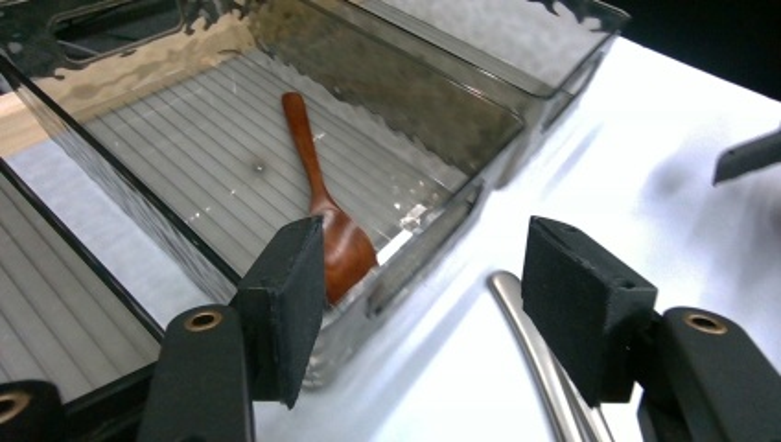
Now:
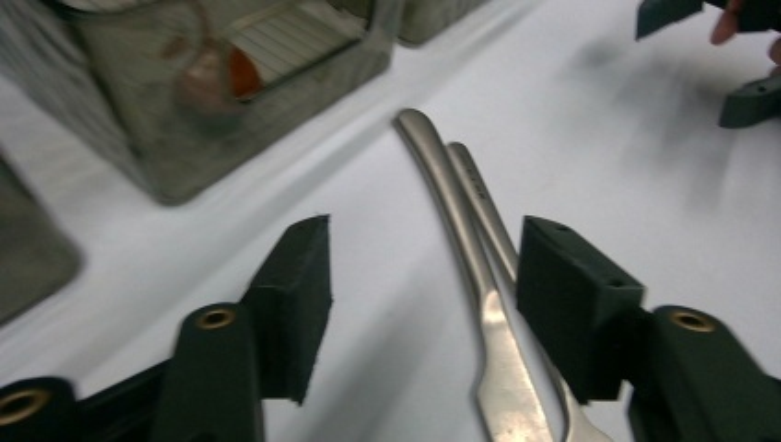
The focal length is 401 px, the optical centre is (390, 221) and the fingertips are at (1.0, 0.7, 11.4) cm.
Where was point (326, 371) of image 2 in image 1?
out of view
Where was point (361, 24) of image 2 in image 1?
[474, 189]
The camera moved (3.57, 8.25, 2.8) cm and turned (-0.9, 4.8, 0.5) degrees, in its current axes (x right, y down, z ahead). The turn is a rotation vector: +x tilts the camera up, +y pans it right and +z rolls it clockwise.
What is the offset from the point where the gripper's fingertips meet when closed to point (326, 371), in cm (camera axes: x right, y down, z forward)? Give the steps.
Match in image 1: out of view, so can't triangulate
Depth ≈ 13.3 cm
Right of the camera = (x − centre x) × depth ÷ focal length = (326 − 390) × 13.3 ÷ 401 = -2.1 cm
Down from the camera = (y − centre y) × depth ÷ focal length = (371 − 221) × 13.3 ÷ 401 = 5.0 cm
Offset = (right, down, depth) − fingertips = (-2.1, 5.0, 13.3) − (1.0, 0.7, 11.4) = (-3.1, 4.3, 1.9) cm
Is that point where the fingertips would close? no
